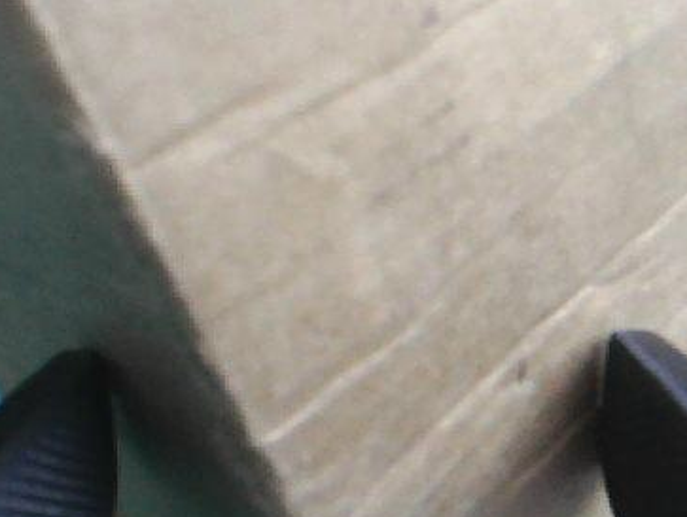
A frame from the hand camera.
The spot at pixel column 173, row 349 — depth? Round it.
9 centimetres
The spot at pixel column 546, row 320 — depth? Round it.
12 centimetres
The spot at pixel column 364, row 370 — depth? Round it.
10 centimetres
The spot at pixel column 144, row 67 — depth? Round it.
8 centimetres
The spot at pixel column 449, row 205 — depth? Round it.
10 centimetres
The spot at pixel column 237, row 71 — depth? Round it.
8 centimetres
